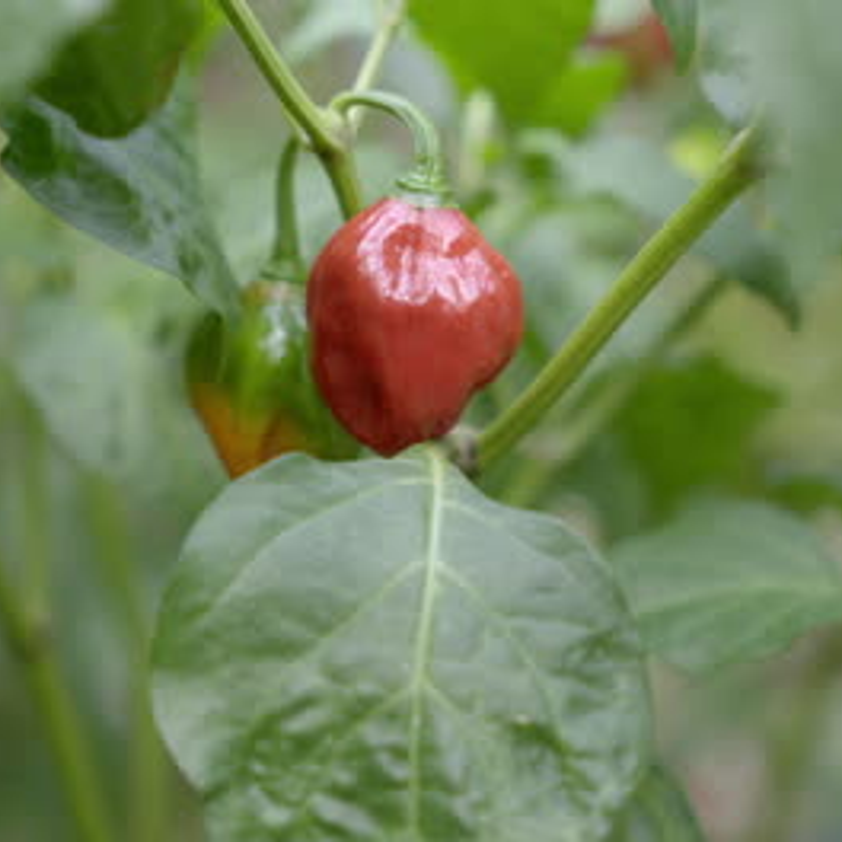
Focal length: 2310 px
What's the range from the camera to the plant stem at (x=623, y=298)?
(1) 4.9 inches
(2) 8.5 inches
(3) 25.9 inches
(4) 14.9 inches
4

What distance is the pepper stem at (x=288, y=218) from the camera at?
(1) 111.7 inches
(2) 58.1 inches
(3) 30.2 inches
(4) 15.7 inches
4

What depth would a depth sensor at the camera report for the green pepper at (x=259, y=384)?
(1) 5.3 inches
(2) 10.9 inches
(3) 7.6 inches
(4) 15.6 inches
4

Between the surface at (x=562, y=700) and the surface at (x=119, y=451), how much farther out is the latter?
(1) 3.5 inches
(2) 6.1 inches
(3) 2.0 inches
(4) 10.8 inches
2

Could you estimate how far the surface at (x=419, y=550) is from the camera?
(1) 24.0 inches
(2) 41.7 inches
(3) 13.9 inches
3

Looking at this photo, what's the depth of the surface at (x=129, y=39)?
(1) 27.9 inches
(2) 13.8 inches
2

